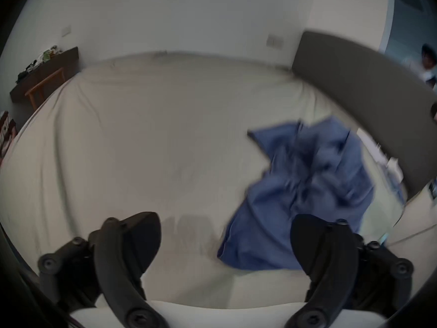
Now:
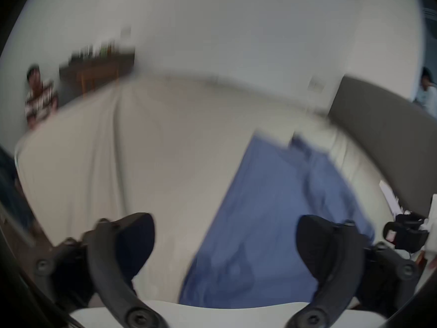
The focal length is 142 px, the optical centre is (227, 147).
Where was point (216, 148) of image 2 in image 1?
[158, 125]
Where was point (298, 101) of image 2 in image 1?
[257, 59]
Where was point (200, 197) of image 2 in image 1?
[141, 190]
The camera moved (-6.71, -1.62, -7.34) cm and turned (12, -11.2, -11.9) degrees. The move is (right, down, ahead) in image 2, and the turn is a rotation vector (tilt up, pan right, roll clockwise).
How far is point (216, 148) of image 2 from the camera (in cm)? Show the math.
Same point in image 1: (158, 125)
Lens distortion: too large to triangulate
Depth by eye ~ 44.2 cm
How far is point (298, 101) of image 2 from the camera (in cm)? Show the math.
Same point in image 1: (257, 59)
Lens distortion: too large to triangulate
Depth by eye ~ 130.8 cm
